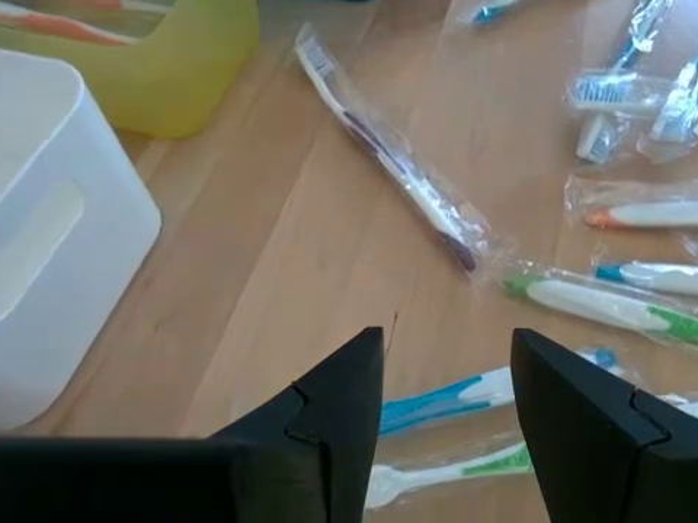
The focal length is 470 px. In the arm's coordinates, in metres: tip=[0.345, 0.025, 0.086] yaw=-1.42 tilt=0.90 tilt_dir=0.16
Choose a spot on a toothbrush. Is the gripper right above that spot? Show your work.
Toothbrush: at (694, 281)
Spot straight below the gripper: (431, 430)
Error right in the picture ≈ 0.120 m
Error up in the picture ≈ 0.065 m
Picture right, in the arm's axes = (cos(yaw), sin(yaw)) = (cos(-1.42), sin(-1.42)) = (0.150, -0.989)
Picture up, in the arm's axes = (-sin(yaw), cos(yaw)) = (0.989, 0.150)
Move = error right · picture right + error up · picture up = 0.120 · (0.150, -0.989) + 0.065 · (0.989, 0.150) = (0.082, -0.109) m
Goal = tip + move = (0.345, 0.025) + (0.082, -0.109) = (0.427, -0.084) m
Length of the move = √(0.082² + (-0.109)²) = 0.136 m
Lined up (within 0.02 m)? 0.136 ≥ 0.02, so no
